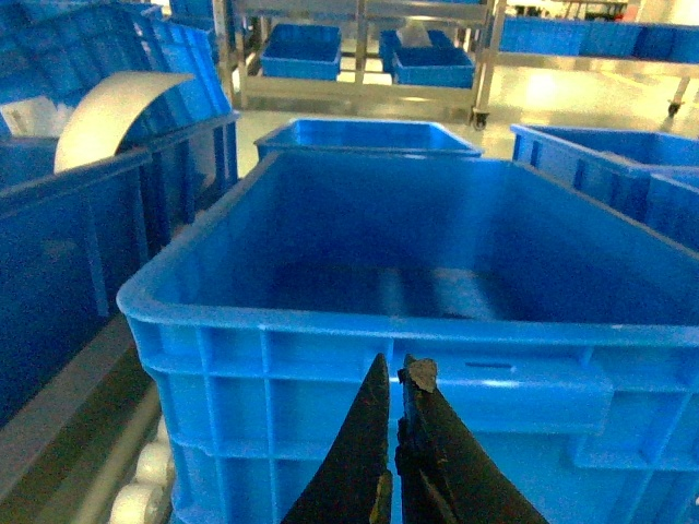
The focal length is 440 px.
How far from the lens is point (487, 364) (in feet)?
0.597

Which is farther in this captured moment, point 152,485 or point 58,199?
point 58,199

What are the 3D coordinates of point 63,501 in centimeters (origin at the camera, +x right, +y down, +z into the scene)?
(-19.8, 15.4, 29.4)

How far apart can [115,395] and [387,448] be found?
1.206ft

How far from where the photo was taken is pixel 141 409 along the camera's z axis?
0.391 metres

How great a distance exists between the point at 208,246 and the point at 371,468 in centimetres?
23.0

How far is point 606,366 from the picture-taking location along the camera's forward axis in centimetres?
18.7

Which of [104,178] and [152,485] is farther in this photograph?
[104,178]

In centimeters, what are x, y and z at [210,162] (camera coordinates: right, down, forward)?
(-28.0, -21.0, 82.8)

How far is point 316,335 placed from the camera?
177 millimetres

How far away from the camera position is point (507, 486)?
0.065 m

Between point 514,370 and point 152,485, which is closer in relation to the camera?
point 514,370

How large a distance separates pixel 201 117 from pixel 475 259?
20.56 inches

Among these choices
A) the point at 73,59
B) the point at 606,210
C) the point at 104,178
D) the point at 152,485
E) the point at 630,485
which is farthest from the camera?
the point at 73,59

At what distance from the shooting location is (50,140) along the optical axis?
54.0 cm

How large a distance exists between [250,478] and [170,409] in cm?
5.3

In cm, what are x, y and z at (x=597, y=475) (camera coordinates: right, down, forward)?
(12.1, 10.3, 22.1)

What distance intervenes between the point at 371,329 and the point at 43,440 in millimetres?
264

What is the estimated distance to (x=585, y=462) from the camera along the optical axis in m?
0.210

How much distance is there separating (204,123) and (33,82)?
0.809 feet

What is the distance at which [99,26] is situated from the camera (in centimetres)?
53.3

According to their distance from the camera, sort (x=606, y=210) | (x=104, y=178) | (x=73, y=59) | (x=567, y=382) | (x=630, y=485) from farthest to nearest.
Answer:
(x=73, y=59), (x=104, y=178), (x=606, y=210), (x=630, y=485), (x=567, y=382)

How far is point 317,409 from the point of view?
198 mm
